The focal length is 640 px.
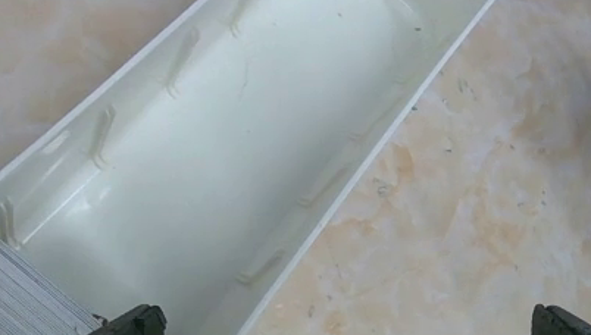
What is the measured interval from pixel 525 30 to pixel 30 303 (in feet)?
1.25

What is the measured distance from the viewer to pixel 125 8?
1.161 feet

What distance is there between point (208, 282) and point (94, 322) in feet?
0.28

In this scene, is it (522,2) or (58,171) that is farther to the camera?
(522,2)

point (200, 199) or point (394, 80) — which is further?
point (394, 80)

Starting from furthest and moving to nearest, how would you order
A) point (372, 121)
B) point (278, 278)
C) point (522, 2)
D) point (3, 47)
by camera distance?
1. point (522, 2)
2. point (372, 121)
3. point (3, 47)
4. point (278, 278)

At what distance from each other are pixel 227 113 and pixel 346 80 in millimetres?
80

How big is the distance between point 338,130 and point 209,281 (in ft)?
0.39

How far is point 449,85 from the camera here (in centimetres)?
41.9

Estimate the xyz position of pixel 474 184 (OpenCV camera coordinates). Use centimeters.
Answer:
(11.4, 1.1, 39.7)

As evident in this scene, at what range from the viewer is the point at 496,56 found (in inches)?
17.48

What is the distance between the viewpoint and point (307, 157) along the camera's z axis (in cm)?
35.8

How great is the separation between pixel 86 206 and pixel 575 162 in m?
0.32

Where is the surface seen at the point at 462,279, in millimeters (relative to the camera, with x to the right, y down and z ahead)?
(100, 67, 367)

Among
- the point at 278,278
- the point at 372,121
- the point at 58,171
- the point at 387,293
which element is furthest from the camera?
the point at 372,121

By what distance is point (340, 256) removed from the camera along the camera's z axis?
34.5 centimetres

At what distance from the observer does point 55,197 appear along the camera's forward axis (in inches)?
11.83

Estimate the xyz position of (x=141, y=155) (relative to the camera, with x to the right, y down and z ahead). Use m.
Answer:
(-0.075, -0.005, 0.324)

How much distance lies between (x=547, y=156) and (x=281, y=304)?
0.735ft

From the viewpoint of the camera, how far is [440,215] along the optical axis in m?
0.38

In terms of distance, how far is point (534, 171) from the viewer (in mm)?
419

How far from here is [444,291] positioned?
0.36 metres
